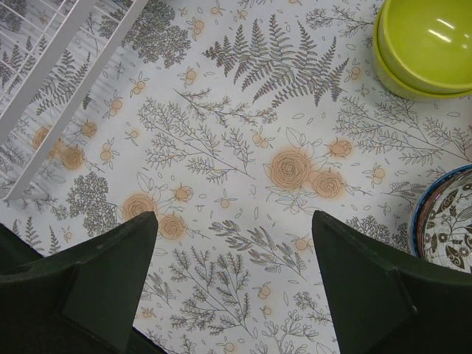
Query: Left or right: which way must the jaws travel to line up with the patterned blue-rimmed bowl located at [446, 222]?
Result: right
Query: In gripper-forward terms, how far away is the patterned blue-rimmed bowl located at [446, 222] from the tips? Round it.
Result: 5 centimeters
